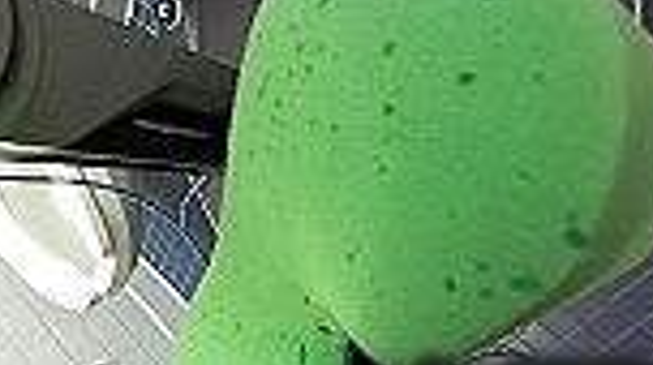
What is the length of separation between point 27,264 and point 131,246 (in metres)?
0.314

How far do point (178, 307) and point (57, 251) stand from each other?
1.663 ft

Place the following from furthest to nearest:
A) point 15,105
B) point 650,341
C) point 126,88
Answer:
point 650,341 → point 126,88 → point 15,105

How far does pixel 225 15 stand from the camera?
1.854 ft

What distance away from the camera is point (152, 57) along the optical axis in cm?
21.9

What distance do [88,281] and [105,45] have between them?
71.5 cm

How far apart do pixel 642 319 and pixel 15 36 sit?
0.692 m

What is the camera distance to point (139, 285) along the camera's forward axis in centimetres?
123.7

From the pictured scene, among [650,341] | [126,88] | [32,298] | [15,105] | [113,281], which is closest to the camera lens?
[15,105]

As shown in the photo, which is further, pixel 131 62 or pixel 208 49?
pixel 208 49

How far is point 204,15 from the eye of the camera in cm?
58.5

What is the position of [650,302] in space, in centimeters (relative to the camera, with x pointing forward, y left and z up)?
(49.5, -41.7, -15.5)

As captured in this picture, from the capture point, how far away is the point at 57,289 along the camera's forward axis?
0.753 meters

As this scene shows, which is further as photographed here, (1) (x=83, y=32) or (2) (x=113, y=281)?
(2) (x=113, y=281)

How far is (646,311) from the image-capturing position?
501 millimetres

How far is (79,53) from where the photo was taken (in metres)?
0.180

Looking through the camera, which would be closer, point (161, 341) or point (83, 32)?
point (83, 32)

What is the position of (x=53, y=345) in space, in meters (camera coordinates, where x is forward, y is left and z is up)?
(1.038, 0.784, -0.470)

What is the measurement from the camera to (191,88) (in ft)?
0.816

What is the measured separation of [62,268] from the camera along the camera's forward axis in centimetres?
76.8

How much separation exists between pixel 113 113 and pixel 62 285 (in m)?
0.745

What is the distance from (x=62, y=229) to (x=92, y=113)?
0.790m

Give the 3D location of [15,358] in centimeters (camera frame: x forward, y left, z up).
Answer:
(98.5, 85.4, -48.4)
